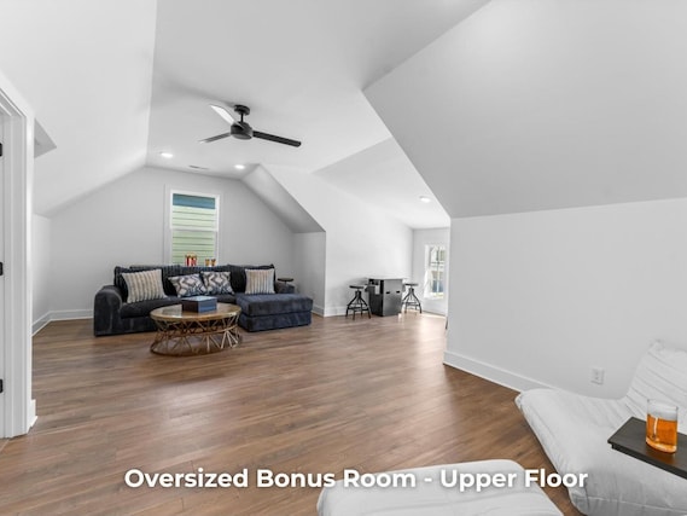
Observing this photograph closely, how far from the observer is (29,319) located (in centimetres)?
220

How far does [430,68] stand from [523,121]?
747 millimetres

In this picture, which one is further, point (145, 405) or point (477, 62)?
point (145, 405)

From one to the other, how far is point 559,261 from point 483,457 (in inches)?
65.7

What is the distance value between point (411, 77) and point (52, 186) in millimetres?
4103

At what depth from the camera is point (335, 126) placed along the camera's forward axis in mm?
3790

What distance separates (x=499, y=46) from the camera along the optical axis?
77.4 inches

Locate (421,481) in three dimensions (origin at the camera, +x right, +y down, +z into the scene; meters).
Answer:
(0.30, 0.84, 1.24)

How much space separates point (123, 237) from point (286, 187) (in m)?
2.91

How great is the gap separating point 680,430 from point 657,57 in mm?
1900

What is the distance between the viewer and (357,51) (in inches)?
91.9

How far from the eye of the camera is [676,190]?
2.03 m

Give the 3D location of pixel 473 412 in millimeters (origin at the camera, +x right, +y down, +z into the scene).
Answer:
(999, 1177, 2497)

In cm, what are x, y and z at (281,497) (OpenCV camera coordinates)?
(-30, 117, 164)

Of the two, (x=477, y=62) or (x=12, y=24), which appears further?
(x=477, y=62)

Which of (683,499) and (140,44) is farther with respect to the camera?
(140,44)

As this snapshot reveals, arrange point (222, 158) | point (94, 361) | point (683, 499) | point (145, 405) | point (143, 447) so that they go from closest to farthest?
1. point (683, 499)
2. point (143, 447)
3. point (145, 405)
4. point (94, 361)
5. point (222, 158)

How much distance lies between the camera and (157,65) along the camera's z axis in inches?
105

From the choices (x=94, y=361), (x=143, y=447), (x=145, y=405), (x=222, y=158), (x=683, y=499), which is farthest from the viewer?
(x=222, y=158)

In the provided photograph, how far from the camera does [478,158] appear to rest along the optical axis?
2715mm

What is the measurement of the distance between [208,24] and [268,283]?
4411 mm

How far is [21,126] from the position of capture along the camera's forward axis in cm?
210

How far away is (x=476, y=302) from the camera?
3354mm
